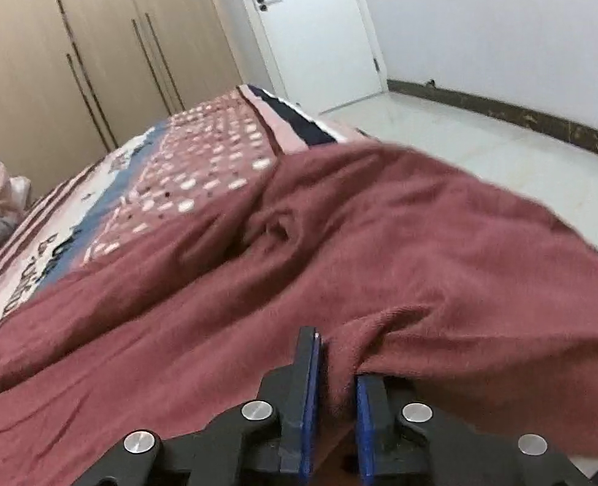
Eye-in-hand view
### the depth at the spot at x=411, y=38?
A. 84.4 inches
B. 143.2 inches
A

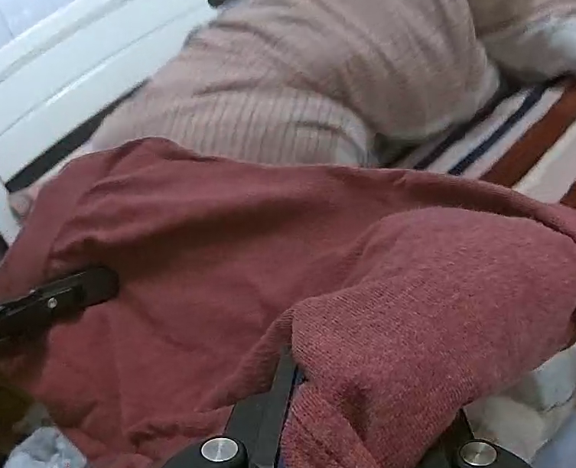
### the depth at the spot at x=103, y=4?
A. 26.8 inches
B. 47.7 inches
B

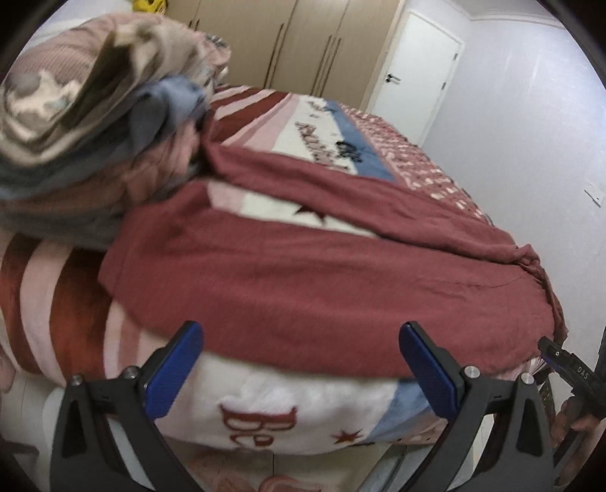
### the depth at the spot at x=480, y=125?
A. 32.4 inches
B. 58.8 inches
B

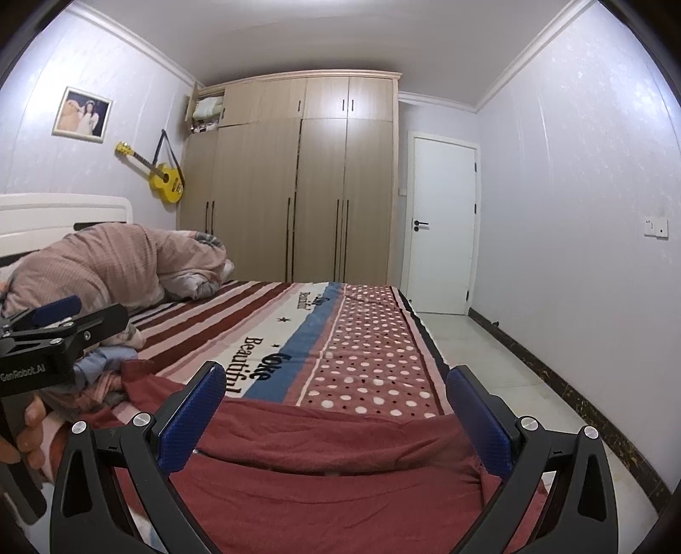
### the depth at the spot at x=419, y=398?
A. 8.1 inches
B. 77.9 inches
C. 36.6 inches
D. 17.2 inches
D

